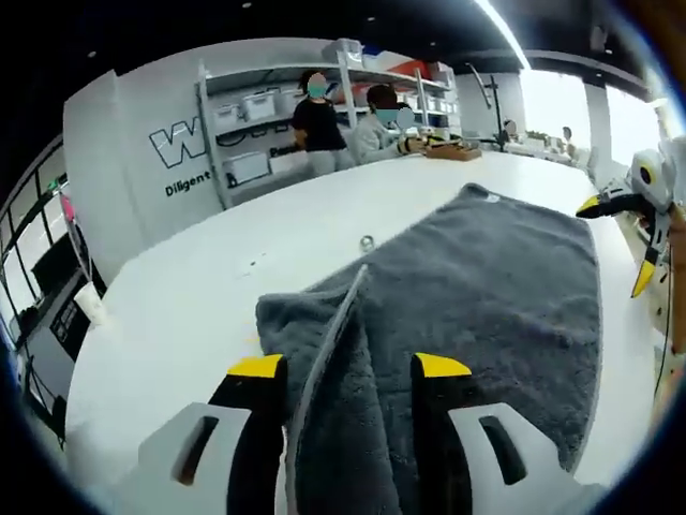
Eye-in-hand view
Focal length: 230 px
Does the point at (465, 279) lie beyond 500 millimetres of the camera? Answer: No.
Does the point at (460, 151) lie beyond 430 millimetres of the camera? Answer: Yes.
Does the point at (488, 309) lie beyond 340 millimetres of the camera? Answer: No.
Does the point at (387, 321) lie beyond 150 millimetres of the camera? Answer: Yes.
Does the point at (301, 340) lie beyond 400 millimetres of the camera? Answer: No.
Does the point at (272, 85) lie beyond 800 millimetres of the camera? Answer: Yes.
